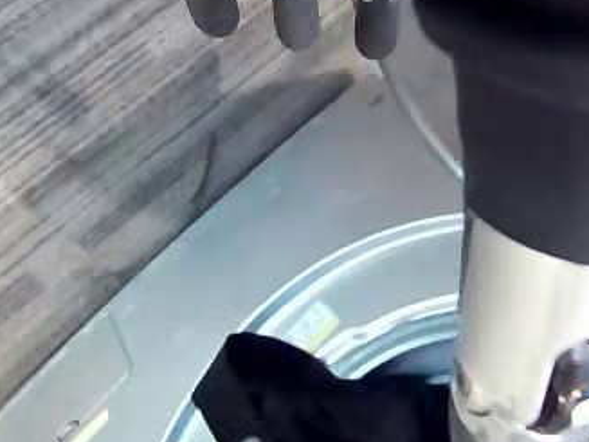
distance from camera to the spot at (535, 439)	4 inches.
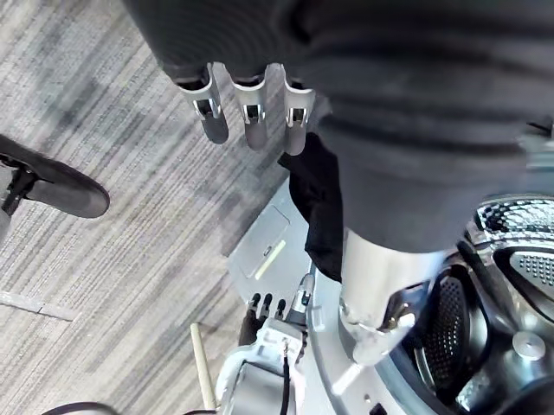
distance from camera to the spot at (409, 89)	2 inches.
